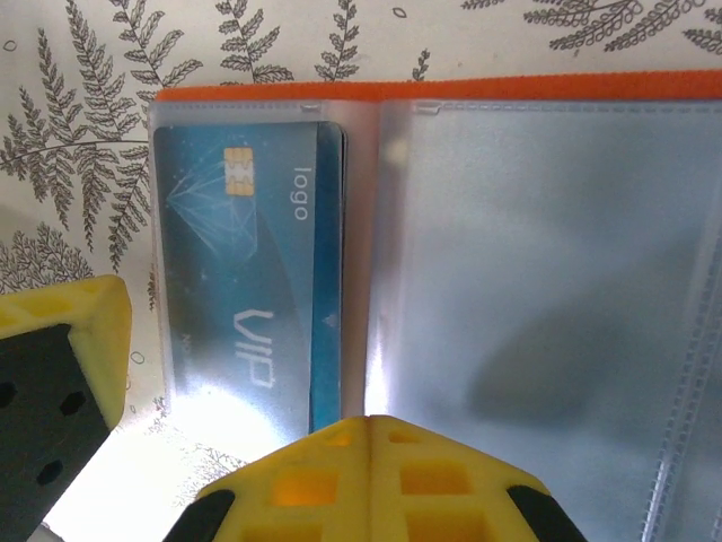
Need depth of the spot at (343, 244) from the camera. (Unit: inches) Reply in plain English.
From the viewpoint of this photo, the spot at (343, 244) is 3.8 in away.
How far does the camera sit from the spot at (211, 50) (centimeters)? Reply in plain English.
Looking through the camera, the spot at (211, 50) is about 11.2 cm away.
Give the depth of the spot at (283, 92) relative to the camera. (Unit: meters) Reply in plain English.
In this image, the depth of the spot at (283, 92) is roughly 0.105 m.
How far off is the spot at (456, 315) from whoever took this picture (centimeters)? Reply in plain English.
The distance from the camera to the spot at (456, 315) is 9.1 cm.
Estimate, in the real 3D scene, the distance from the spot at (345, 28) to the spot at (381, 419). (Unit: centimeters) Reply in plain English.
Measured point to point, the spot at (345, 28) and the spot at (381, 419) are 8.4 cm apart.
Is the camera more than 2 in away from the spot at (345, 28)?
yes
